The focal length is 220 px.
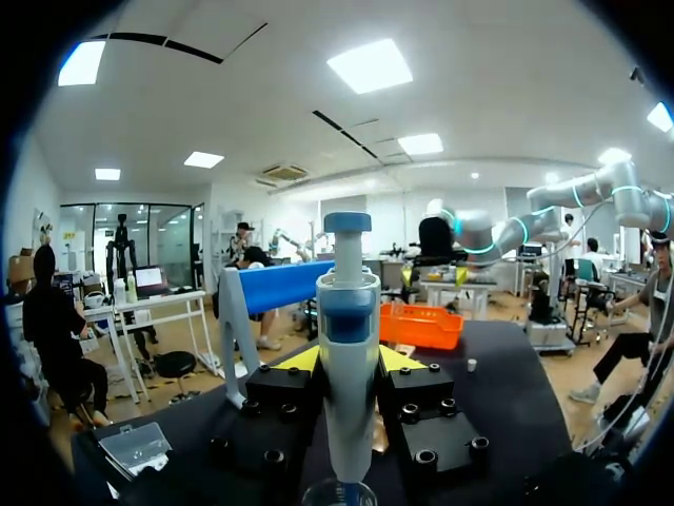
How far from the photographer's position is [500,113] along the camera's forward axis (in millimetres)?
1694

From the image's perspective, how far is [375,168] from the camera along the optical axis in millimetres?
4012

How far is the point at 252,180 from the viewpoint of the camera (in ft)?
14.385

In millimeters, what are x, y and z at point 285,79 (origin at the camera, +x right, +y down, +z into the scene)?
(-564, -1687, 1472)

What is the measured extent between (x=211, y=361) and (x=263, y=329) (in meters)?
0.677

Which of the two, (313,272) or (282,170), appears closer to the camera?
(313,272)

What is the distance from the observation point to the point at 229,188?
4368 millimetres

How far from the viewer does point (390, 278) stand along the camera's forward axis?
4386mm

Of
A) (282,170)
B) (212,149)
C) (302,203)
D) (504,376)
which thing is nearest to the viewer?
(504,376)

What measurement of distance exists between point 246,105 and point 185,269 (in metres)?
4.647

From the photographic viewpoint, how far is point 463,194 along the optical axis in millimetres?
4687

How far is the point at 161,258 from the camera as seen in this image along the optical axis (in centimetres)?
407.8

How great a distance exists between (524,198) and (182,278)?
8.729 metres

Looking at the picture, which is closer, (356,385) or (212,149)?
(356,385)

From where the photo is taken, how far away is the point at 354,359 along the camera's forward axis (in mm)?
88

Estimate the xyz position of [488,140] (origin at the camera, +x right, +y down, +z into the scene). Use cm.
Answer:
(207.6, -181.8, 245.1)

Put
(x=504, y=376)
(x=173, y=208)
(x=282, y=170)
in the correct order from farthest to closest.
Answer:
(x=173, y=208)
(x=282, y=170)
(x=504, y=376)

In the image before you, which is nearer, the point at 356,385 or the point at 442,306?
the point at 356,385

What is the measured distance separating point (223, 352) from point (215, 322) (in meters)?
3.251

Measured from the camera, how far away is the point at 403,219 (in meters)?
5.434

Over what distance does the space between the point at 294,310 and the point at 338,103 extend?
2.924 meters

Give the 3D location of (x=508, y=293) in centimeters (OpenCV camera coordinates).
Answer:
(373.3, 69.2, 419.9)

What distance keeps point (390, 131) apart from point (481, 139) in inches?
55.23
